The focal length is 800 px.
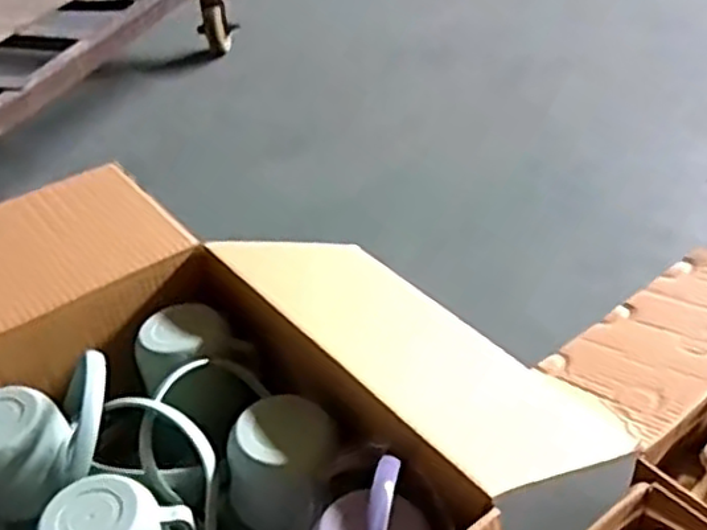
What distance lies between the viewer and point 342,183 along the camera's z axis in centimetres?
176.2

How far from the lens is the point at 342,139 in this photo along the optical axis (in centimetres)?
187.2

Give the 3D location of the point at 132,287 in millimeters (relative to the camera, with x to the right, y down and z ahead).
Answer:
(-221, 23, 805)

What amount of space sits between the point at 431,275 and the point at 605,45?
120.3 cm

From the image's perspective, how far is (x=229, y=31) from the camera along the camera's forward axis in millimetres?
2295

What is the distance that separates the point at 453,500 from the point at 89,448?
0.313 metres

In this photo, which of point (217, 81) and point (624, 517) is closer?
point (624, 517)

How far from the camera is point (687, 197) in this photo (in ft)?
5.285

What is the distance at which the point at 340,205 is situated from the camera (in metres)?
1.697

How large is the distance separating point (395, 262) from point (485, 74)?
3.074 feet

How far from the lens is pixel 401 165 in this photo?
1.757 metres

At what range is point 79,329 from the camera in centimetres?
77.9

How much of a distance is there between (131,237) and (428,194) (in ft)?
2.768

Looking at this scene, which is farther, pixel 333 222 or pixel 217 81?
pixel 217 81

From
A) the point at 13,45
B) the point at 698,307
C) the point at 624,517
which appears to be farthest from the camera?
the point at 13,45

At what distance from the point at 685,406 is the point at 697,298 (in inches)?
8.13

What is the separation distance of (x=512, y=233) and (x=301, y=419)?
97.6cm

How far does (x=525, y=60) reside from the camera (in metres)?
2.504

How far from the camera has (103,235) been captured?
92.8cm

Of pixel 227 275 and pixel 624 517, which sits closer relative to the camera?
pixel 624 517

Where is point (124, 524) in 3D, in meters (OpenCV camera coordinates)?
(-0.173, 0.197, 0.602)

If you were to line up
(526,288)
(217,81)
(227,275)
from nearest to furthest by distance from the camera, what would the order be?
1. (227,275)
2. (526,288)
3. (217,81)

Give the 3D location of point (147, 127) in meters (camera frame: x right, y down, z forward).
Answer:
(-0.523, -0.348, 2.063)
